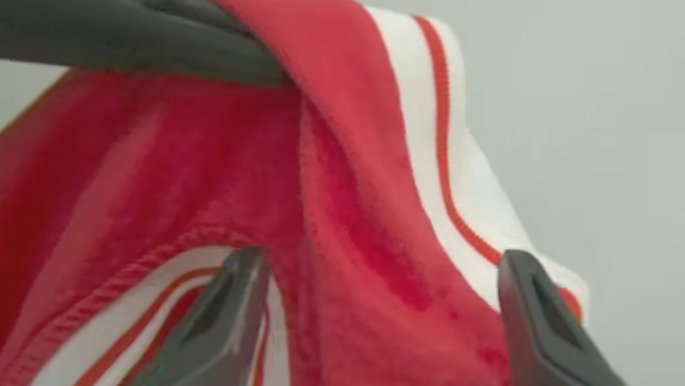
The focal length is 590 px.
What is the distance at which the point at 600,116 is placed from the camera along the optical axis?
61.8cm

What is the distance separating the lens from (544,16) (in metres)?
0.683

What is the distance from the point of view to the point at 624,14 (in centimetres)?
64.0

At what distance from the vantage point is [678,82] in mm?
594

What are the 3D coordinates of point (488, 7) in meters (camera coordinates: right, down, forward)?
(0.178, -0.227, 0.722)

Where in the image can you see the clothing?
(105,206)

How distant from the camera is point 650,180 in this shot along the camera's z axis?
61.9 cm

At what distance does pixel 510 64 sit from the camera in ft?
2.194

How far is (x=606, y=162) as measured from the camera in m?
0.643

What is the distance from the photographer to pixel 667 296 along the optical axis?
607 mm

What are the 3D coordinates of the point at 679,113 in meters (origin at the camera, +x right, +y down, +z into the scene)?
(0.354, -0.085, 0.594)
